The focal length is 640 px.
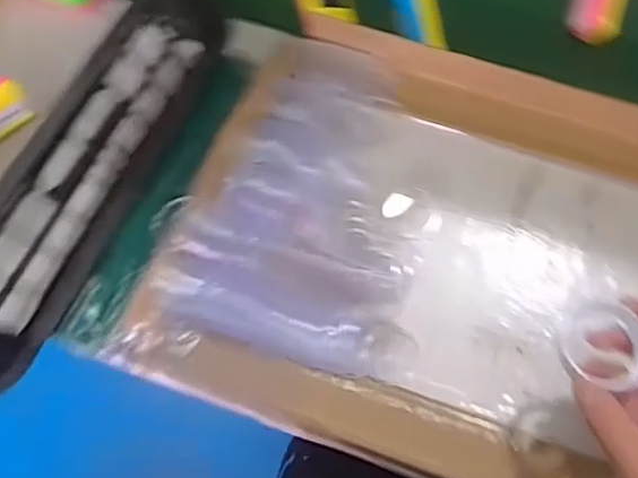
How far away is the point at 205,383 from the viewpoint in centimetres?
54.9

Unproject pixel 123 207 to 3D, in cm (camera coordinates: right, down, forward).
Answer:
(-16.2, -3.0, 59.4)

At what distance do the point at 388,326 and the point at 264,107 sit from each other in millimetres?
222

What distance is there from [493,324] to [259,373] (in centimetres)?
19.7

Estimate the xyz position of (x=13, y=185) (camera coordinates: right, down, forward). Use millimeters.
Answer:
(-202, -39, 478)

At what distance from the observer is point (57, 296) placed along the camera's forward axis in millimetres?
572

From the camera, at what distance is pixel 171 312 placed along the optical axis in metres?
0.546

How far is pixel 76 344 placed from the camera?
0.578 meters

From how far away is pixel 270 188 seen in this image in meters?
0.557

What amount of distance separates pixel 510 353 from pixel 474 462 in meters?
0.086

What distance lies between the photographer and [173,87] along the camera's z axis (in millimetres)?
608

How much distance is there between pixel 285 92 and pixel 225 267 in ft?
0.547

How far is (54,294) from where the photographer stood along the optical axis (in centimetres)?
57.1

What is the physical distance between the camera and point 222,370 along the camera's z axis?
55.7 cm

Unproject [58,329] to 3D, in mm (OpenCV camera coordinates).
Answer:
(-203, 70, 572)

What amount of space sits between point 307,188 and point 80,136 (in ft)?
0.576

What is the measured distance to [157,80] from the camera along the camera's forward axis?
582 millimetres

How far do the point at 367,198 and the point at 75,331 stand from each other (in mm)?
260
